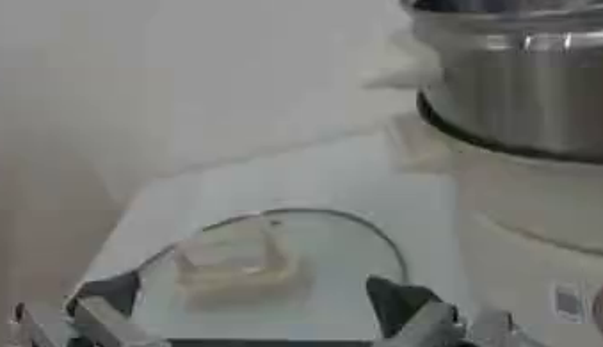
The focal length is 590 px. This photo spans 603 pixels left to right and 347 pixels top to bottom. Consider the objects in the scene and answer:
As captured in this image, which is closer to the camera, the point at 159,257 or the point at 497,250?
the point at 497,250

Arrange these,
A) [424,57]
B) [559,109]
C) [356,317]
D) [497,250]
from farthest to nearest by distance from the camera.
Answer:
[356,317], [497,250], [424,57], [559,109]

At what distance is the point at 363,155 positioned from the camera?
0.72m

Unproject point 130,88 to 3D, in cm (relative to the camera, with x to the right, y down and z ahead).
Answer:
(-24.0, -12.0, 79.6)

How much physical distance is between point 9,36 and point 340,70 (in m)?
0.46

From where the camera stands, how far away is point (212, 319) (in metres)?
0.52

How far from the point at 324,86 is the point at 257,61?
0.09 m

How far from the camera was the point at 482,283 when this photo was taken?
1.393ft

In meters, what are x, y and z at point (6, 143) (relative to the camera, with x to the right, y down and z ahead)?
(-0.455, -0.046, 0.854)

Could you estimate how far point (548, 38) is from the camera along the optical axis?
269mm

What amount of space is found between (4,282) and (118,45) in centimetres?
50.3

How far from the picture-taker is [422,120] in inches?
15.63

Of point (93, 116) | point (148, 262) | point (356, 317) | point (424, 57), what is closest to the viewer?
point (424, 57)

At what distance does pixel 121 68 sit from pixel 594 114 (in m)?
0.64

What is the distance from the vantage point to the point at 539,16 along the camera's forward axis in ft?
0.88

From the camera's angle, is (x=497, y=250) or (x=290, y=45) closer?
(x=497, y=250)

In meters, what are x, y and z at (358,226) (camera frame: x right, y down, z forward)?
(0.053, 0.051, 0.588)

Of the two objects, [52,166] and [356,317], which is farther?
[52,166]

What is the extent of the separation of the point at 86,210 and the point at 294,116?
1.215 ft

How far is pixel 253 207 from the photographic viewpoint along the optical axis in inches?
26.78

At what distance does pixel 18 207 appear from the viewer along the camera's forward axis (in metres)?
0.91

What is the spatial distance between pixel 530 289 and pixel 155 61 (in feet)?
1.86

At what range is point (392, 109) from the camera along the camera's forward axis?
0.78m
